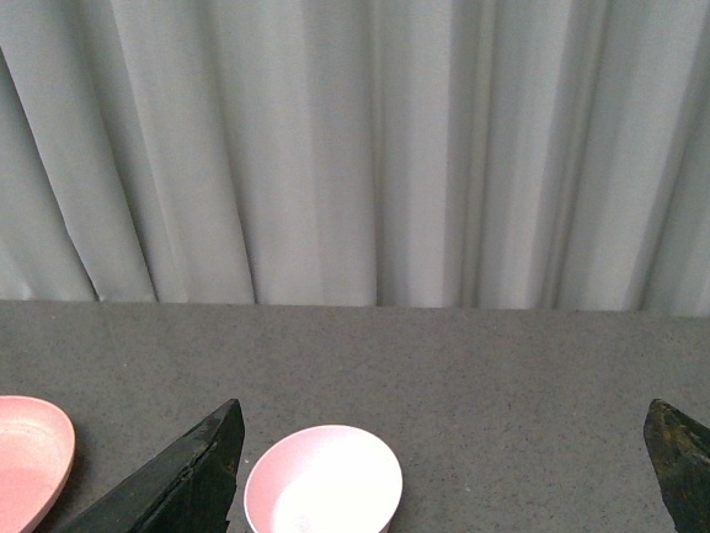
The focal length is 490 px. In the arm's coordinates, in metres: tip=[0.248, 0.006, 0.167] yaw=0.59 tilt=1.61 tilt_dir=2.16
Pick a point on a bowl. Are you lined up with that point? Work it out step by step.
Bowl: at (323, 499)
Spot straight below the gripper: below the image
Gap right in the image ≈ -0.079 m
Gap up in the image ≈ 0.215 m
Image right, in the arm's axes = (cos(yaw), sin(yaw)) = (cos(0.59), sin(0.59)) = (0.831, 0.556)
Image up, in the arm's axes = (-sin(yaw), cos(yaw)) = (-0.556, 0.831)
Move = gap right × image right + gap up × image up = -0.079 × (0.831, 0.556) + 0.215 × (-0.556, 0.831) = (-0.185, 0.135) m
Goal = tip + move = (0.248, 0.006) + (-0.185, 0.135) = (0.063, 0.141) m
Length of the move = √((-0.185)² + 0.135²) = 0.229 m
Lined up (within 0.02 m)? 0.229 ≥ 0.02, so no
